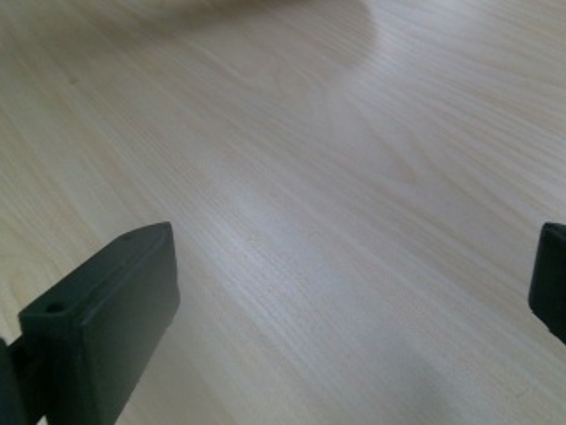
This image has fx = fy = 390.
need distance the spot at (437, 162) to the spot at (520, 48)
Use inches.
4.8 inches

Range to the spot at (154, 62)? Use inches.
10.2 inches

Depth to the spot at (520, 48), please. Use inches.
9.5 inches

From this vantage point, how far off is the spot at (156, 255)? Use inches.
3.4 inches

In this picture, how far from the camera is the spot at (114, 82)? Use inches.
9.9 inches

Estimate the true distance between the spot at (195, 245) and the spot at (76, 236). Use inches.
2.2 inches

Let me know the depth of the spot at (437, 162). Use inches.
7.6 inches

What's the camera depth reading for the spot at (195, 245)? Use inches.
7.1 inches

